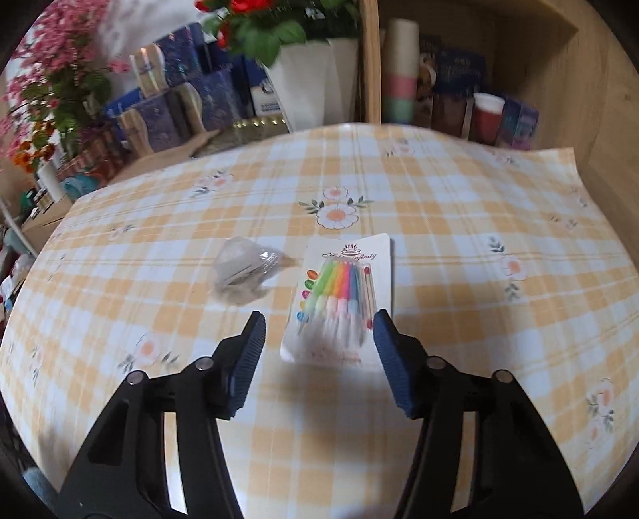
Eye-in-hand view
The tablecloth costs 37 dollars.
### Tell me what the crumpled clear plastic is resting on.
The crumpled clear plastic is on the checked tablecloth.

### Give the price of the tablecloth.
The tablecloth costs 37 dollars.

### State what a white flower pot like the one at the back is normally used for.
It is normally used for holding plants or flowers.

### Next: the spot at (422, 322) or the crumpled wrapper located at (245, 271), which is closer to the camera?
spot at (422, 322)

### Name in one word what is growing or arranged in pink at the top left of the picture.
Flowers

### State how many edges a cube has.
A cube has 12 edges.

### Along the viewing direction, how far away is the candle packet located at (339, 298)? Measure in centimeters. Leave out the unit.
17

### the spot at (147, 167) vs the spot at (377, 440), which is further away
spot at (147, 167)

### In this picture, how far from the camera is the spot at (401, 168)? Measure in centimeters. Leave out the unit.
28

